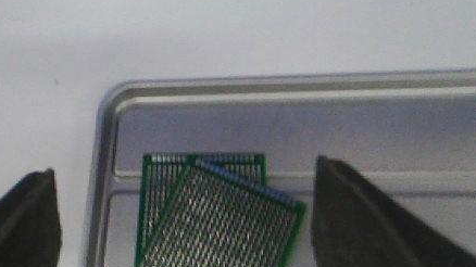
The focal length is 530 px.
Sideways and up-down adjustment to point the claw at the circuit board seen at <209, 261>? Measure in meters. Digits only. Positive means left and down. -0.012, 0.097
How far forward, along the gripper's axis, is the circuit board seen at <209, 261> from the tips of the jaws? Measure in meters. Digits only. 0.094
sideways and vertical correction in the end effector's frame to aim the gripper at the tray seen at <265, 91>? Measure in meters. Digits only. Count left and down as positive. -0.042, 0.040
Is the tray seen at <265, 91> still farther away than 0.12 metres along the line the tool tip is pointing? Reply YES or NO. YES
